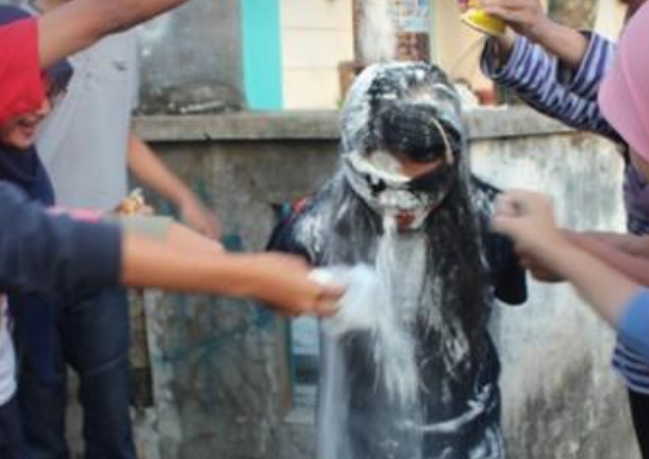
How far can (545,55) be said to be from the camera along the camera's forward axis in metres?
3.08

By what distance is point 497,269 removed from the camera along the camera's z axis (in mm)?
2785

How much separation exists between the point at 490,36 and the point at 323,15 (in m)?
6.04

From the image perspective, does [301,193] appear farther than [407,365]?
Yes

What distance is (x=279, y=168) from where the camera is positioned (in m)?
3.97

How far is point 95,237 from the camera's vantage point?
1.83 m

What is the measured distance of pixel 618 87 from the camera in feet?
6.88

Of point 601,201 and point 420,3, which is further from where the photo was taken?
point 601,201

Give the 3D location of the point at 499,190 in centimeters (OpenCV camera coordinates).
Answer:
(40, -9, 287)

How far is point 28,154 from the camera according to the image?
3108 mm

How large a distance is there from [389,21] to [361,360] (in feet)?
2.45

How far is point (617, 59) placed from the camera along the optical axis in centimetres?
213

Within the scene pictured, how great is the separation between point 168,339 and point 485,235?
67.9 inches

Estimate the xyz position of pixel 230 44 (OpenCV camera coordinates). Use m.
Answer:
(-0.33, -0.64, 4.34)

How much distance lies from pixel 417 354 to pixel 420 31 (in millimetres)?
722

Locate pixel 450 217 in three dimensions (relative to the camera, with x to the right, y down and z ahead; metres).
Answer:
(0.27, -0.03, 2.72)

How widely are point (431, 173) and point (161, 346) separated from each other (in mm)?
1819

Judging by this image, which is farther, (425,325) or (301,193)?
(301,193)

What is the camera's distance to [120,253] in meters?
1.84

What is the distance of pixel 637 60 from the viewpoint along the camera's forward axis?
2038mm

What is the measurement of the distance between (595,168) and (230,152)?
123cm
